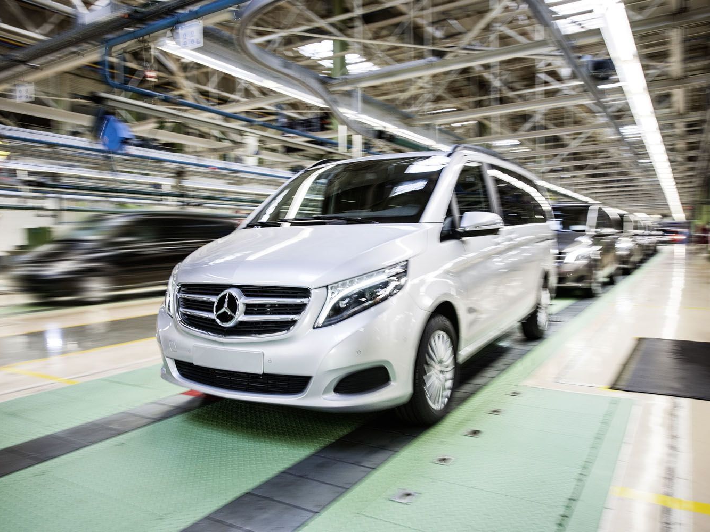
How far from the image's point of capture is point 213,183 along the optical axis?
15.9 m

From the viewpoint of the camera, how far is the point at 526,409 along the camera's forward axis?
3316mm

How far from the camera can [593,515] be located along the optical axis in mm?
2068

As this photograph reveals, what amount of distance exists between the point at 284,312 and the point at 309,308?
133 millimetres

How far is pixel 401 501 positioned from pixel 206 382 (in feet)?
3.89

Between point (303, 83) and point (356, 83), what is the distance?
1297 mm

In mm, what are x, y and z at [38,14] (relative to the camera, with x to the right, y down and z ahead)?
(-5793, -4608, 9589)

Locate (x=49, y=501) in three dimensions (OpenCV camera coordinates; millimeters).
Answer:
(-1304, 1009, 2237)

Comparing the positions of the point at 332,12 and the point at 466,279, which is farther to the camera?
the point at 332,12

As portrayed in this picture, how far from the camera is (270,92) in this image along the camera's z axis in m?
12.8

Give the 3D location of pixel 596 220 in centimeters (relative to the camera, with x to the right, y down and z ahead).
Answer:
(425, -80, 921)

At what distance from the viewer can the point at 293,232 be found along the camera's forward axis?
124 inches

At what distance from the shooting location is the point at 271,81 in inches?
310

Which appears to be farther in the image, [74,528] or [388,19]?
[388,19]

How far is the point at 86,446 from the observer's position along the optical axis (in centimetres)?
282

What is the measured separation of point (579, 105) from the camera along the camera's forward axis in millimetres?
14411

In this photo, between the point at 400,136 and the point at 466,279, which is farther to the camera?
the point at 400,136

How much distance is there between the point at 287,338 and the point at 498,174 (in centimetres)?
249

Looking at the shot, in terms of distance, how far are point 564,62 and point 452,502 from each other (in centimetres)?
809

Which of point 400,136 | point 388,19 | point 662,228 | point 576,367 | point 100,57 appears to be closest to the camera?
point 576,367

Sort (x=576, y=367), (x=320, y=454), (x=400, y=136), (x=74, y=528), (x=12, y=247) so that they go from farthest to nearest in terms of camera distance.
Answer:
(x=12, y=247)
(x=400, y=136)
(x=576, y=367)
(x=320, y=454)
(x=74, y=528)

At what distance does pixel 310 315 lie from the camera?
2461mm

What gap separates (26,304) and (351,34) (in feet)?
24.8
